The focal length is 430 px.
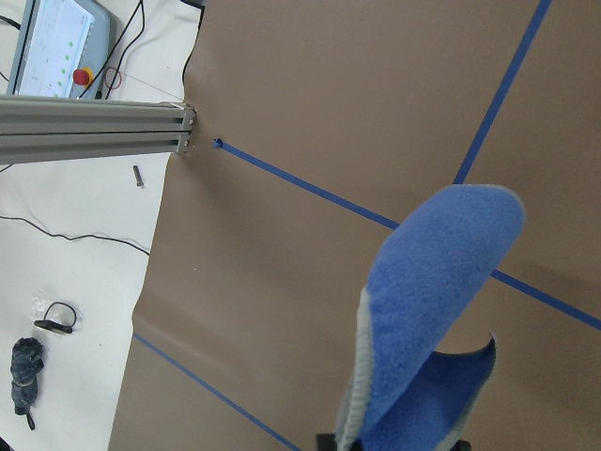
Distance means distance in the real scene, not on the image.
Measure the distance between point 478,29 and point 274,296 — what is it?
42.5 cm

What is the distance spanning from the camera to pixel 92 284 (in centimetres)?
98.3

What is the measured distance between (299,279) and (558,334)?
1.052 ft

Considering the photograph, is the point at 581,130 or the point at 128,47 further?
the point at 128,47

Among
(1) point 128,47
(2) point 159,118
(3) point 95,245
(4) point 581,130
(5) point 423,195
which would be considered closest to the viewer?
(4) point 581,130

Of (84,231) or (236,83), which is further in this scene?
(84,231)

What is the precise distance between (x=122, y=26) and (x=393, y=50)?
21.47 inches

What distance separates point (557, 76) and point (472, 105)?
0.269ft

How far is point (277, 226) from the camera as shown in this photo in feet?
2.01

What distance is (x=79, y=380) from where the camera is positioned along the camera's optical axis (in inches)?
42.52

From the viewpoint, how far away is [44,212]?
1.01 metres

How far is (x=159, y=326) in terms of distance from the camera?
758 mm

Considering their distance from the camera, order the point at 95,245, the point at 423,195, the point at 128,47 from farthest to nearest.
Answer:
the point at 95,245
the point at 128,47
the point at 423,195

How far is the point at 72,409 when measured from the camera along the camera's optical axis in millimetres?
1119

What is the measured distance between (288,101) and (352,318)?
0.30m

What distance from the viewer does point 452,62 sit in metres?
0.47

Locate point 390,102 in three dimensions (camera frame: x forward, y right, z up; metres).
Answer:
(0.509, 0.104, 0.142)

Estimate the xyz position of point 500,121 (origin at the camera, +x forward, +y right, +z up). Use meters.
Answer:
(0.462, 0.212, 0.109)

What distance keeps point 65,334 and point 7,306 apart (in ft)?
0.78

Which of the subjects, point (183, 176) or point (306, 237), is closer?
point (306, 237)

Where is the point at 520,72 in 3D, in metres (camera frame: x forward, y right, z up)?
(0.445, 0.225, 0.155)

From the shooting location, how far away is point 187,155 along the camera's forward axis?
65.3 cm

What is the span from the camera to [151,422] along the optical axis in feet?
2.70
